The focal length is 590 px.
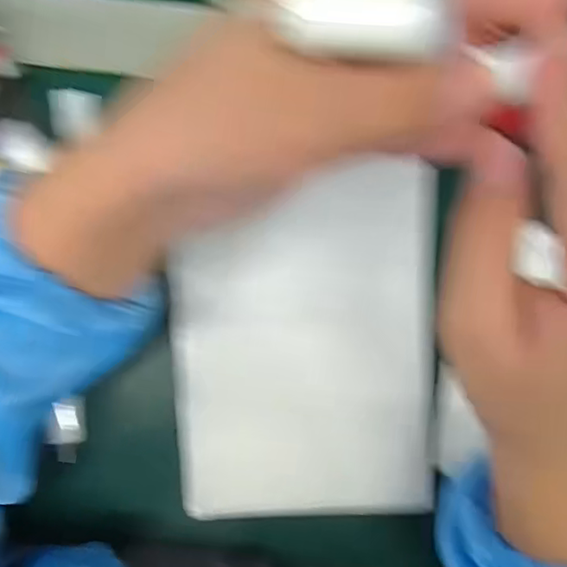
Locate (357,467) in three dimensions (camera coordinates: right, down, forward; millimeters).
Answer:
(47, 119, 367)

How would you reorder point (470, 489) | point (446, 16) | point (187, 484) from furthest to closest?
point (187, 484), point (470, 489), point (446, 16)

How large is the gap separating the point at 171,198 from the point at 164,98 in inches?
1.37

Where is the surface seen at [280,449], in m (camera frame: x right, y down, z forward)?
(-0.002, 0.108, 0.368)

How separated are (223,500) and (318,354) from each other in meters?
0.111

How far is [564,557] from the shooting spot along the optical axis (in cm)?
25.2

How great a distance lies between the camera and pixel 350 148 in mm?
232

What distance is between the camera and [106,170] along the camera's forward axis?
21.2cm

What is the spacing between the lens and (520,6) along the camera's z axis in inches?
8.21

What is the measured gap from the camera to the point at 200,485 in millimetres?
352

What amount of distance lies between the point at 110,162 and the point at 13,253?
2.15 inches

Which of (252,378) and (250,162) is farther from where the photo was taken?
(252,378)

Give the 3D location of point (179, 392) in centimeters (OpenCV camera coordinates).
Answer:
(-6.5, 6.9, 35.5)

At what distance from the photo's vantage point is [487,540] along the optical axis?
0.272m

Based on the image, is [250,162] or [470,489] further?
[470,489]

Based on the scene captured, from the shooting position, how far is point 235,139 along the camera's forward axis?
221mm

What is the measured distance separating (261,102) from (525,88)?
0.085m

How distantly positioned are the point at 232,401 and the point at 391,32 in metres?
0.233

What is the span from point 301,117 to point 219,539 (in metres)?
0.269

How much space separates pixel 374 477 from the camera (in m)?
0.365

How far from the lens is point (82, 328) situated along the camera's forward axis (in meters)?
0.234

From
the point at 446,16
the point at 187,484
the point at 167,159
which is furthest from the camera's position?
the point at 187,484

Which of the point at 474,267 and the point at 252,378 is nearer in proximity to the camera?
the point at 474,267
